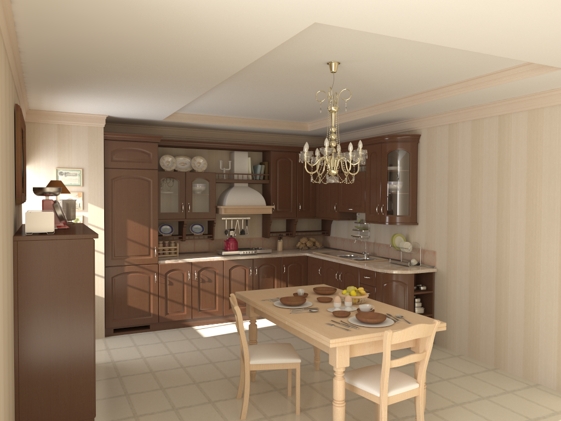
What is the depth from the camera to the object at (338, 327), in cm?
309.5
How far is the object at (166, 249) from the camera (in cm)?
621.9
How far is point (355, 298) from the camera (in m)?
3.781
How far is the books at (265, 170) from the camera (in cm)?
684.0
